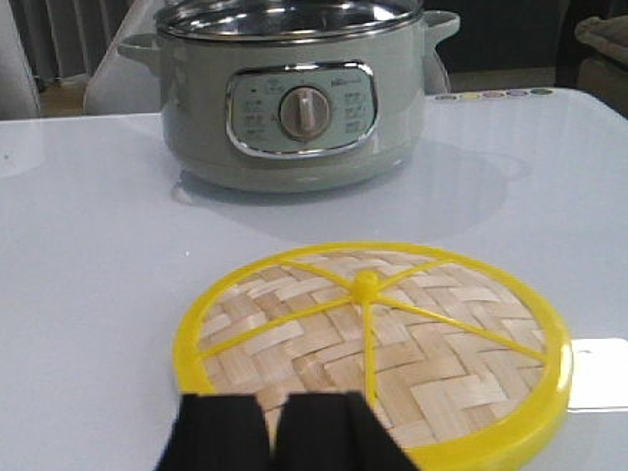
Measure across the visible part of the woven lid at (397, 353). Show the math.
True size ≈ 21.6 cm
Edge pixels: (211, 288), (563, 411)
Size in pixels = √((563 - 211)² + (411 - 288)²) = 373 px
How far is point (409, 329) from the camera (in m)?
0.374
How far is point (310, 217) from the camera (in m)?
0.587
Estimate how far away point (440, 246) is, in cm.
53.2
